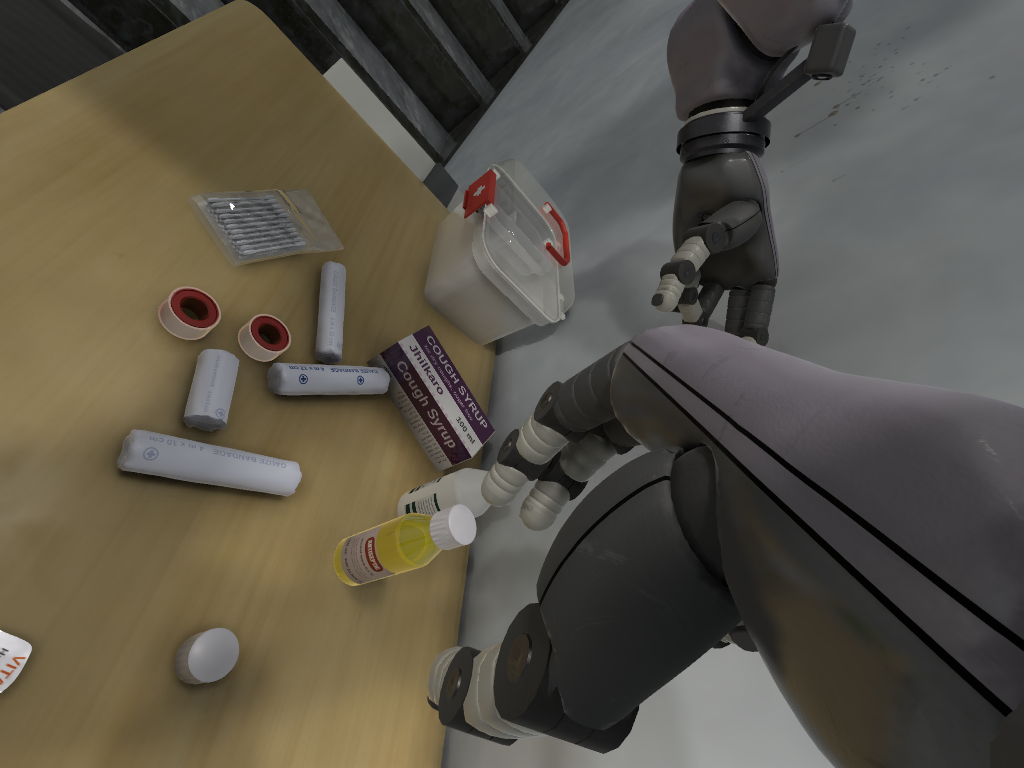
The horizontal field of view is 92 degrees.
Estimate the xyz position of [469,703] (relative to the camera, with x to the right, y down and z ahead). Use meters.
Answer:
(-0.009, 0.069, 0.107)

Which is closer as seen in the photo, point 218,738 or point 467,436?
point 218,738

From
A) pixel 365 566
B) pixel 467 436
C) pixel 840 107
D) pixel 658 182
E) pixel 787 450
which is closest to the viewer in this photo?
pixel 787 450

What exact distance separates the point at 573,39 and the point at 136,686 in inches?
71.56

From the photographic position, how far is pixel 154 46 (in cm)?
46.1

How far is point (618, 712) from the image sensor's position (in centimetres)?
8.3

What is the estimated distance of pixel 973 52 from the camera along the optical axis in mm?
480

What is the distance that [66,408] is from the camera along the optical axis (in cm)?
30.2

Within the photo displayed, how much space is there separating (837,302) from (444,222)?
1.675 ft

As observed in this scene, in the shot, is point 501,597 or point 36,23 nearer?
point 501,597

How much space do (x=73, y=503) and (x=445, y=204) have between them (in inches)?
37.00

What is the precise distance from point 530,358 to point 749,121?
1.268ft

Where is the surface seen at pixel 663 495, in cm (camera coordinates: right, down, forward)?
(2.3, 1.7, 7.4)

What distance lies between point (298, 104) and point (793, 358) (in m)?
0.682

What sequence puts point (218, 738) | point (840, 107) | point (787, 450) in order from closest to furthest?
point (787, 450) → point (218, 738) → point (840, 107)

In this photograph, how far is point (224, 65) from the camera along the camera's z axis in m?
0.524

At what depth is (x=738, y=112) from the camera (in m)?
0.346

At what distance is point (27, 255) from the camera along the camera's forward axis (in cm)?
31.7

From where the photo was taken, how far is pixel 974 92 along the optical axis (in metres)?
0.452

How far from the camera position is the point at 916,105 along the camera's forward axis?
0.488 m

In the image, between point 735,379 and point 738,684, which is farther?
point 738,684

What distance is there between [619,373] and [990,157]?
50.1 centimetres

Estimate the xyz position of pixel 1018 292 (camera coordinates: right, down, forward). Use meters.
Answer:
(0.343, -0.062, 0.335)
